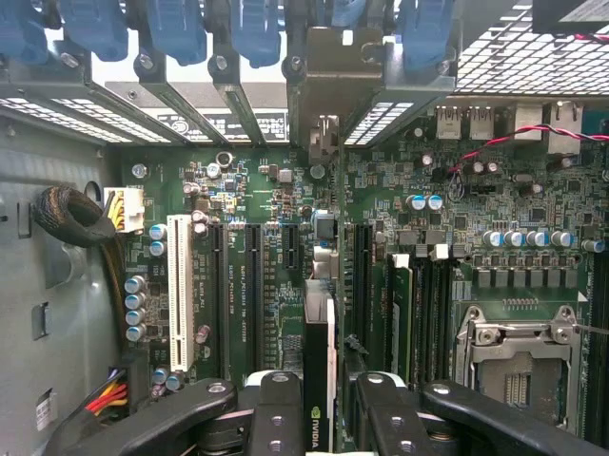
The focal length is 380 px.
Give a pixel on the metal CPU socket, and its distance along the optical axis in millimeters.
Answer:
(519, 356), 221 millimeters

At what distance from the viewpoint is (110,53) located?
3.76 inches

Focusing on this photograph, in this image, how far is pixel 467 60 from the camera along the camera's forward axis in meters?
0.135

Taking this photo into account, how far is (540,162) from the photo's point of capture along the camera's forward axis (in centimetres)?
21.4

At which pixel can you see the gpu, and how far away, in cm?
[319, 332], 12.3 cm

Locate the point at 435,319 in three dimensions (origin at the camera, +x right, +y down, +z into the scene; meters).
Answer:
(0.077, 0.051, 0.218)

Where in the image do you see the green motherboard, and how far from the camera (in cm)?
(267, 190), 21.3 cm

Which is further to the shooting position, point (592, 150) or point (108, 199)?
point (592, 150)

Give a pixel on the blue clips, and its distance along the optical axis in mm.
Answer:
(258, 28), 90 mm

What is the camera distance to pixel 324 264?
6.04 inches

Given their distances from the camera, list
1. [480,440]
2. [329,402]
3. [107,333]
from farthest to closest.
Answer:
[107,333]
[329,402]
[480,440]

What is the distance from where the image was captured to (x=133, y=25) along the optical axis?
0.096m

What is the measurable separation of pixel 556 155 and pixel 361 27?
0.556 feet

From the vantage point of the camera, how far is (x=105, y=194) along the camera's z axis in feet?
0.615

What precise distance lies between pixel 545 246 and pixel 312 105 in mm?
177

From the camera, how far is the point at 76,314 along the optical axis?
0.180 meters

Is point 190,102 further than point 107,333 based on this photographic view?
No

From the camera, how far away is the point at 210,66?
10.1 centimetres

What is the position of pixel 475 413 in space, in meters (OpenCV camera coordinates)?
(0.041, 0.043, 0.088)

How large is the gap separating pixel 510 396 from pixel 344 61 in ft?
0.727

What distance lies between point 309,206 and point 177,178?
7.6 centimetres
